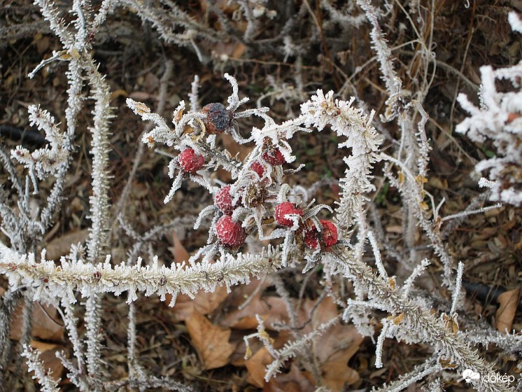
the shriveled berry near (230, 232) est. width = 17 mm
the cluster of rose hip near (245, 198) tip-to-tip length = 89 mm
the brown seed pod near (216, 118) est. width = 16 mm
true distance the cluster of rose hip near (245, 198) to the brown seed pod near (216, 118) = 46 mm
farthest of the cluster of rose hip near (245, 198) and the dried brown leaf near (209, 341) = The dried brown leaf
